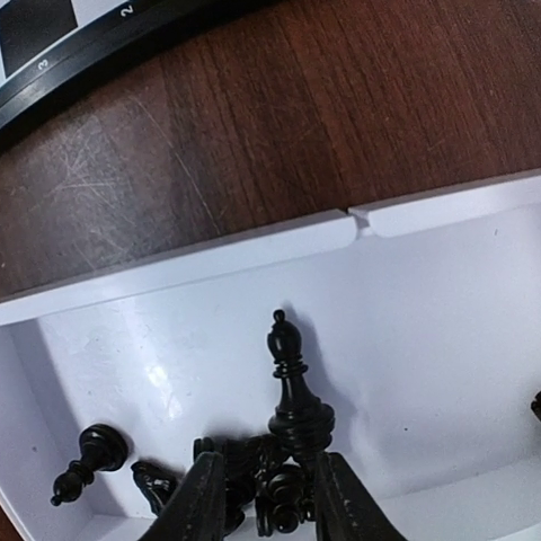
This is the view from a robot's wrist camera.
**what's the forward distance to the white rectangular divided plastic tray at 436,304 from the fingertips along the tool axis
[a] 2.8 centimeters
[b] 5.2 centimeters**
a

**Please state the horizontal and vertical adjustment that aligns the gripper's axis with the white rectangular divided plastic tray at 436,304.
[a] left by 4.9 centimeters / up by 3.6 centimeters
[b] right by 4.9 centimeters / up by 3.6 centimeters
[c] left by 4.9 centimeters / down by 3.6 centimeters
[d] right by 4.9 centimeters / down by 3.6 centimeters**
b

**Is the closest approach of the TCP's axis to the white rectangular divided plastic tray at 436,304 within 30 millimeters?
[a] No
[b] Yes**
a

